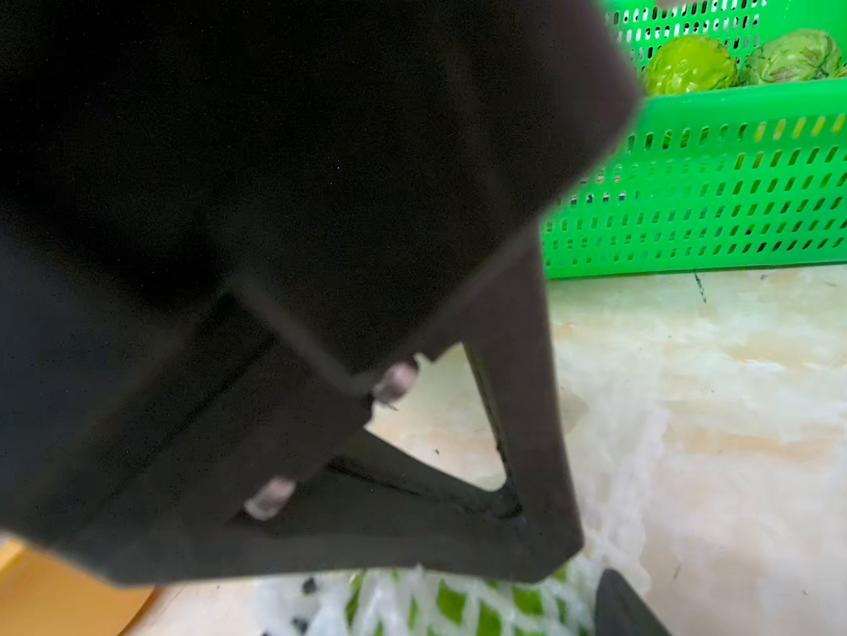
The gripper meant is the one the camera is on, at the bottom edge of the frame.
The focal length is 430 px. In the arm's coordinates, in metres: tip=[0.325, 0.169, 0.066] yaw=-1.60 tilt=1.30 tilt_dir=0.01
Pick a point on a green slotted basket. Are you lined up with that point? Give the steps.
Green slotted basket: at (837, 169)
Going straight down, the gripper lands at: (455, 606)
Offset right in the image ≈ 0.168 m
Offset up in the image ≈ 0.157 m
Image right, in the arm's axes = (cos(yaw), sin(yaw)) = (cos(-1.60), sin(-1.60)) = (-0.029, -1.000)
Image up, in the arm's axes = (-sin(yaw), cos(yaw)) = (1.000, -0.029)
Move = offset right × image right + offset up × image up = 0.168 × (-0.029, -1.000) + 0.157 × (1.000, -0.029) = (0.152, -0.173) m
Target = tip + move = (0.325, 0.169) + (0.152, -0.173) = (0.477, -0.004) m
Distance to move = √(0.152² + (-0.173)²) = 0.230 m
Lined up (within 0.02 m)? 0.230 ≥ 0.02, so no
